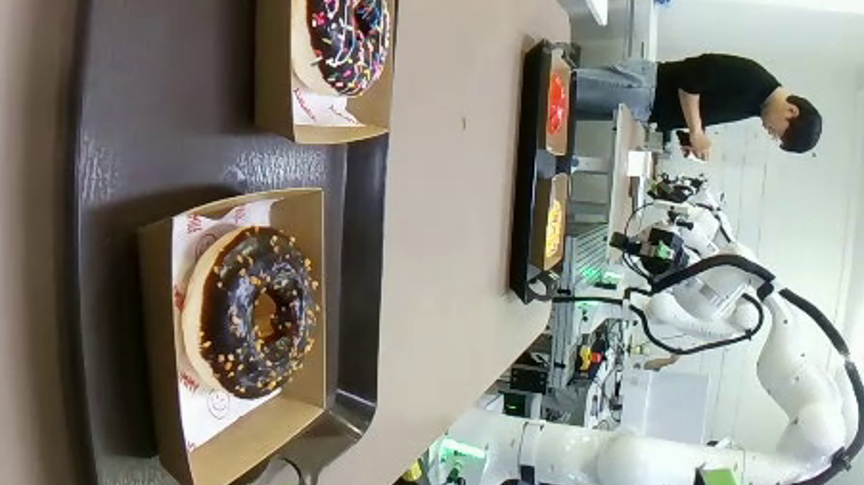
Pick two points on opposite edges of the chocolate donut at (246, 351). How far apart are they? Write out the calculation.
True span ≈ 9.0 cm
Opposite edges: (250, 227), (250, 397)
Span in the image = 397 − 227 = 170 px
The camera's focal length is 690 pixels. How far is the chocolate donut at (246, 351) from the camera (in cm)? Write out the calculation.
Distance from the camera = focal length × true span ÷ span in the image = 690 × 9.0 ÷ 170 = 36.5 cm
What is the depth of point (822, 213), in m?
4.41
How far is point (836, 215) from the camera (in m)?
4.39
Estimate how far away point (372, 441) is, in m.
0.59
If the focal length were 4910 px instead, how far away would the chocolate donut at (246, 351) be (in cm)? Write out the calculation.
Distance from the camera = focal length × true span ÷ span in the image = 4910 × 9.0 ÷ 170 = 259.9 cm
